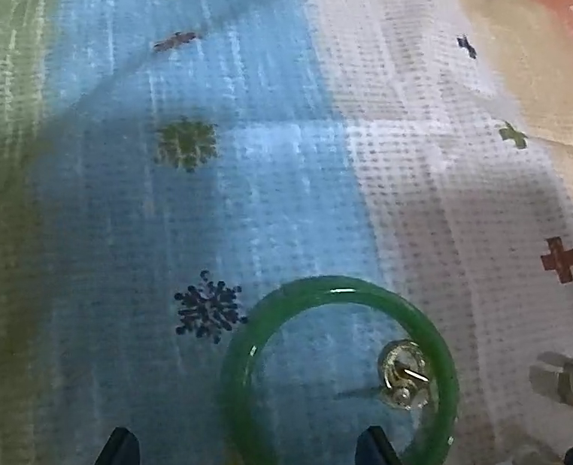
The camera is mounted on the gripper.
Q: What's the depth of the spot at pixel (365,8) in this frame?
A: Depth: 208 mm.
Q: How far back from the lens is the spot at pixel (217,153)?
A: Close to 160 mm.
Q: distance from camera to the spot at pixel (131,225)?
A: The camera is 144 mm from the spot at pixel (131,225).
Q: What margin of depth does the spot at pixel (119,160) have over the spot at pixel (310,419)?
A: Around 23 mm deeper.
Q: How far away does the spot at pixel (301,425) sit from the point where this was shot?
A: It's roughly 128 mm from the lens.
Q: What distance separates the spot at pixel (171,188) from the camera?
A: The camera is 151 mm from the spot at pixel (171,188).
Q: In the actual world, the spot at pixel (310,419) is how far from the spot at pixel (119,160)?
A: Somewhere around 107 mm.
